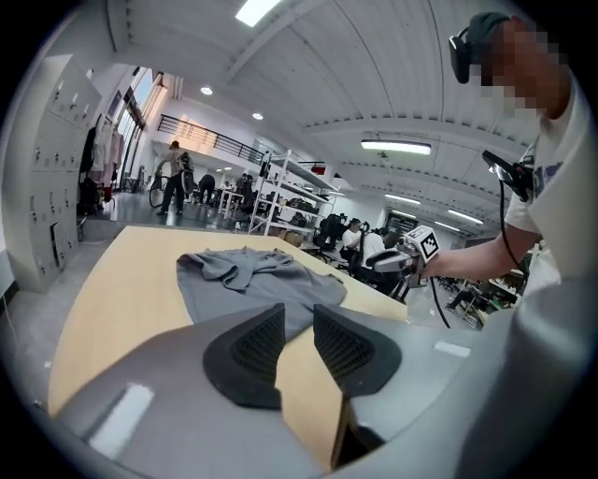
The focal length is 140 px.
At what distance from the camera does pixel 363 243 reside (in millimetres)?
1961

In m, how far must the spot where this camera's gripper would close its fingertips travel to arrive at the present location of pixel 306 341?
0.231

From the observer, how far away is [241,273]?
1.292 feet

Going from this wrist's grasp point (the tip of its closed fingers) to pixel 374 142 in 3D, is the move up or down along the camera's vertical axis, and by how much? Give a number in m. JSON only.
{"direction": "up", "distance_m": 1.656}

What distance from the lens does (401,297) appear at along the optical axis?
7.476 ft

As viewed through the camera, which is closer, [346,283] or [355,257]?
[346,283]

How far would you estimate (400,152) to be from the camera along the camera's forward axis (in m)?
2.358

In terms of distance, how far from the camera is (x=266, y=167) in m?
2.655

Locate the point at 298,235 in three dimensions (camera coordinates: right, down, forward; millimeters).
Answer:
(41, -55, 3157)

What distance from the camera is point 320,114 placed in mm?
2140

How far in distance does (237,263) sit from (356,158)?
4261 millimetres

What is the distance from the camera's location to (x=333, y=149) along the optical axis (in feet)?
11.159

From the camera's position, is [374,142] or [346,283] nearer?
[346,283]

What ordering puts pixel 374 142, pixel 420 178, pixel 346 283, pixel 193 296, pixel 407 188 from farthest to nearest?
pixel 407 188 > pixel 420 178 > pixel 374 142 > pixel 346 283 > pixel 193 296

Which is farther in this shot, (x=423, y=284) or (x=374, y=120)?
(x=374, y=120)

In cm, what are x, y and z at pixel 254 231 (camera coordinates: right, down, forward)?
(-96.4, -14.2, 315.7)

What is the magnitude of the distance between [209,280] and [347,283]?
58.1cm

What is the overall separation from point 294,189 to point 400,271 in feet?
8.671

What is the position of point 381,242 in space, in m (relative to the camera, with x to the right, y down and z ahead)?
(1.269, 0.075, 1.923)

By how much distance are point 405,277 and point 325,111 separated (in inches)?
115.25

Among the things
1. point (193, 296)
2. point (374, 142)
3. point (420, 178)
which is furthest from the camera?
point (420, 178)

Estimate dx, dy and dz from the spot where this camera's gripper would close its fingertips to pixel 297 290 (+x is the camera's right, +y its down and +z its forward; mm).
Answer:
(-5, 122, 343)

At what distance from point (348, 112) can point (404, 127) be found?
3.140 feet

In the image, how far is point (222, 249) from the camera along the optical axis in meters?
0.613

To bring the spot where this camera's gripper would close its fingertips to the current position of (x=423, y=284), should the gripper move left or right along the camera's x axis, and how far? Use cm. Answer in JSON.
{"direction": "right", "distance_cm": 35.8}

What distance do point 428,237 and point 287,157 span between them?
2490 millimetres

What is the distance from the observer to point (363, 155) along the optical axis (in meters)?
3.158
